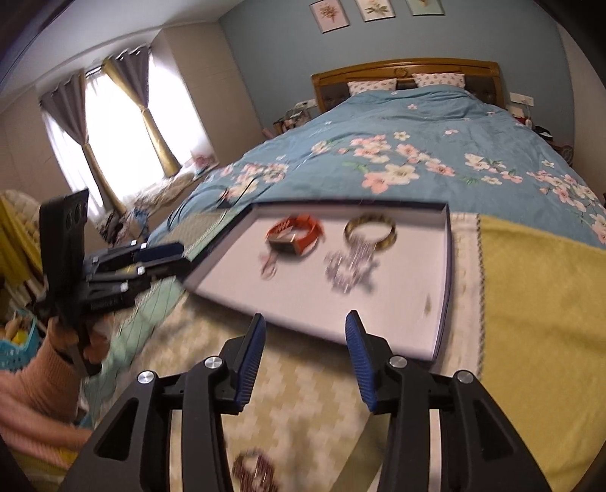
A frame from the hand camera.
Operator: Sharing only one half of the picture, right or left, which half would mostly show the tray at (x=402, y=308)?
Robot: right
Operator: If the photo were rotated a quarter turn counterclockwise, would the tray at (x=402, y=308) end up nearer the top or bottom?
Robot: top
